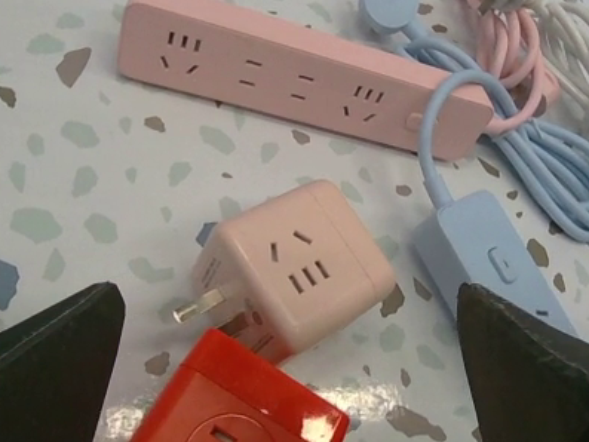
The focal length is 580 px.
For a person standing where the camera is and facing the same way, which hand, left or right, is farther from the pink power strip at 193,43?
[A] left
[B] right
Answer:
B
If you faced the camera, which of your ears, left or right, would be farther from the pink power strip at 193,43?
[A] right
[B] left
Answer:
B
